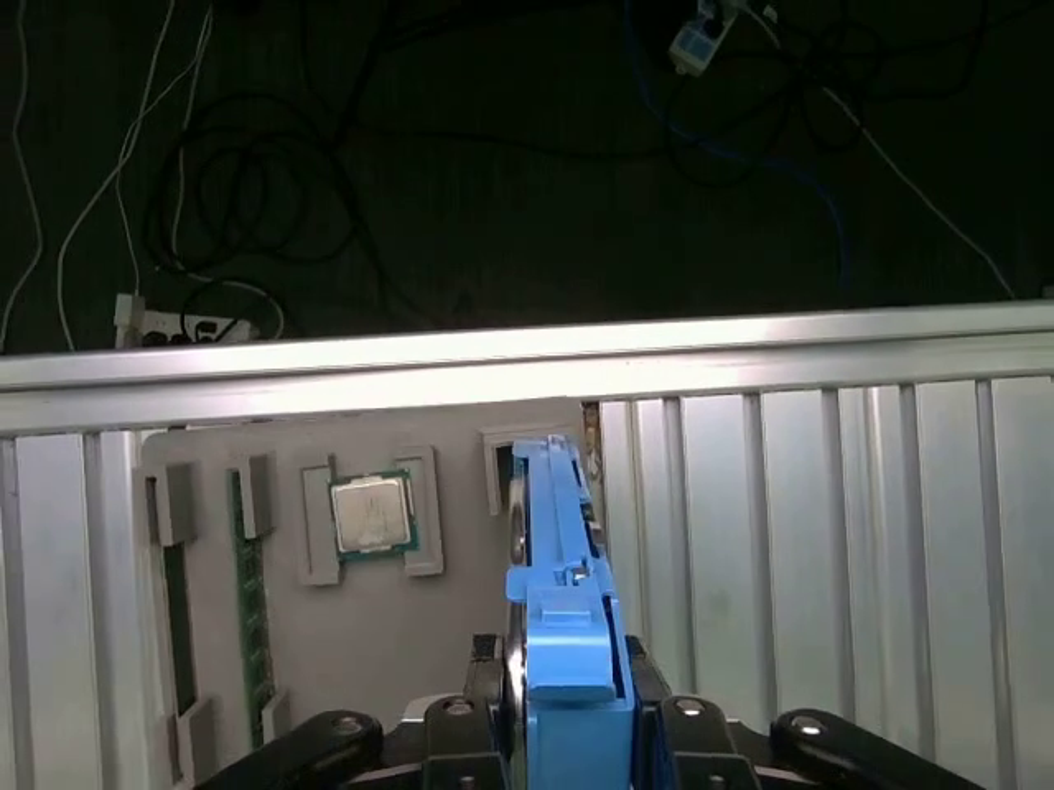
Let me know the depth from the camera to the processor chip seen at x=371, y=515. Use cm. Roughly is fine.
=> Its depth is about 30 centimetres.
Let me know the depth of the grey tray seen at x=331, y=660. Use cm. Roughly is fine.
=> Its depth is about 30 centimetres.
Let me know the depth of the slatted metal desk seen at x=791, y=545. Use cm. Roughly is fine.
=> Its depth is about 32 centimetres.
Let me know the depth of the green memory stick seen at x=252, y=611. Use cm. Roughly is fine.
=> Its depth is about 30 centimetres.
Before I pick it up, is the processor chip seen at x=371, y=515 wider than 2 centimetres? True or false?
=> True
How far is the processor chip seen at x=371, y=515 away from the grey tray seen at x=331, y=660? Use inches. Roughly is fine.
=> About 3 inches, straight-line.
